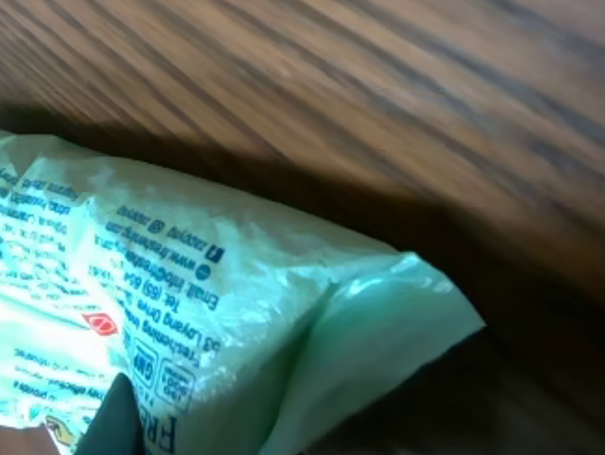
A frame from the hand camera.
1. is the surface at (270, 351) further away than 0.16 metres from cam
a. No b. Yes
a. No
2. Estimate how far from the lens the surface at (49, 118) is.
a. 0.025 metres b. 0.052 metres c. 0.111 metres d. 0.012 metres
c. 0.111 metres
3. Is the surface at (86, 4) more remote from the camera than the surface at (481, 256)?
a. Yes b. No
a. Yes
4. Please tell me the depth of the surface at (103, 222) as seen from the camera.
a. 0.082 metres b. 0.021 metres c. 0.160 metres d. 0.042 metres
a. 0.082 metres
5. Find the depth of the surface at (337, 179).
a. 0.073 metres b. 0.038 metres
a. 0.073 metres
